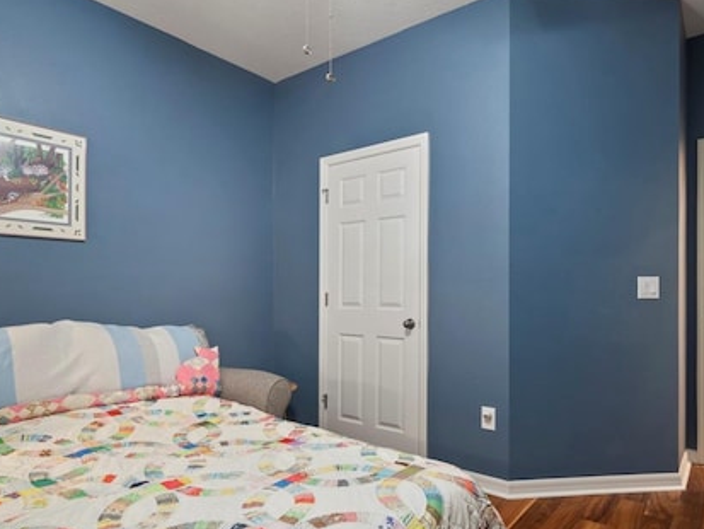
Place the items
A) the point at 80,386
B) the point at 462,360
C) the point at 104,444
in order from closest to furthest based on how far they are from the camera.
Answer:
1. the point at 104,444
2. the point at 80,386
3. the point at 462,360

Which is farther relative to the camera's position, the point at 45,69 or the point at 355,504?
the point at 45,69

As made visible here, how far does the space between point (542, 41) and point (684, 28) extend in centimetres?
109

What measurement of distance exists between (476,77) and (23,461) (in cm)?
278

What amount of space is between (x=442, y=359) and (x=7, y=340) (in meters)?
2.21

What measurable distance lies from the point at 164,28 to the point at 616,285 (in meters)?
3.15

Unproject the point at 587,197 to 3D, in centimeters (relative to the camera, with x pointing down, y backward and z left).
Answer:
(-37, -265, -132)

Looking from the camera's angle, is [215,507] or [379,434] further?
[379,434]

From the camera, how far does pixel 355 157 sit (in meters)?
3.27

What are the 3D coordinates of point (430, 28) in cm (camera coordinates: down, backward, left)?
(-143, -298, -48)

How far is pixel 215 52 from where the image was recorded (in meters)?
3.38

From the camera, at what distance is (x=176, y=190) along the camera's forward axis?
3124 millimetres

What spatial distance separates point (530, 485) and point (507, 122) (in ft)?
6.58

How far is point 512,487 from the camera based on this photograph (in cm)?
248

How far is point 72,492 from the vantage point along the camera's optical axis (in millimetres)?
1264

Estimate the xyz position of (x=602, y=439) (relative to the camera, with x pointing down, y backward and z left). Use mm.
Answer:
(990, -2564, -1414)

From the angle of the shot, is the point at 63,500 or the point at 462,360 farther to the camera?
the point at 462,360

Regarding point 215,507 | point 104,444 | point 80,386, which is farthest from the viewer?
point 80,386

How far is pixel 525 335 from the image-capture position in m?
2.56

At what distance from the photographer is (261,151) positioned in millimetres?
3725

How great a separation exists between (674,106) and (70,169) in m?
3.37

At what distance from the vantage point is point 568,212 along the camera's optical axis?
2.64 m

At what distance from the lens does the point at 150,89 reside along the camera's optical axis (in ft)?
9.95
